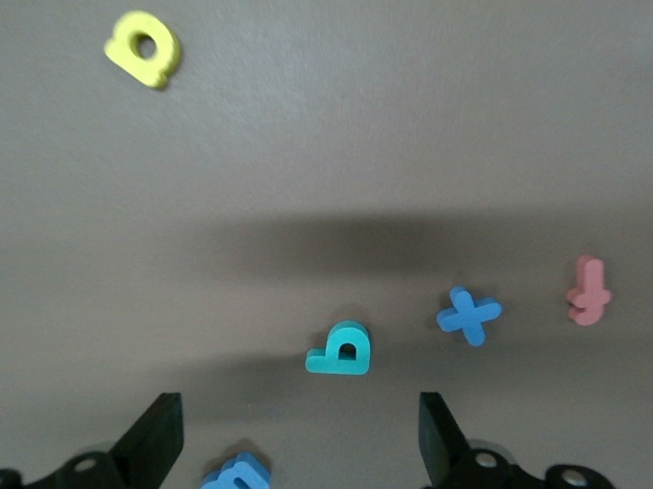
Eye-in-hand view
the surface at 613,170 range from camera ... 19.2cm
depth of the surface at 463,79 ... 18.1cm
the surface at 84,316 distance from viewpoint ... 20.1cm
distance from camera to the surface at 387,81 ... 18.1cm
